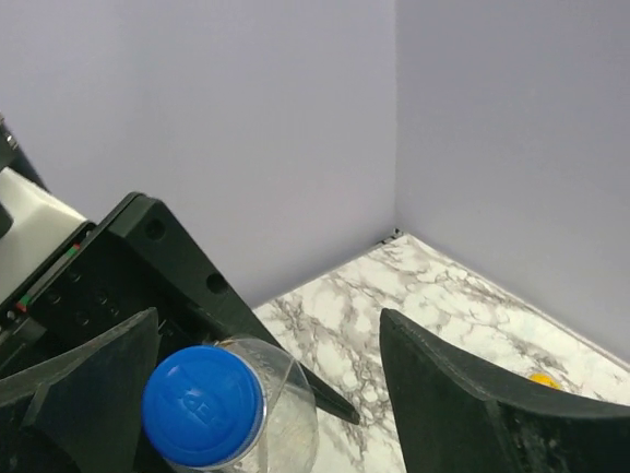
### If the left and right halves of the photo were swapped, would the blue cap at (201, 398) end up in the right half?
yes

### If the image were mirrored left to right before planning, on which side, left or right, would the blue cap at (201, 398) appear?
right

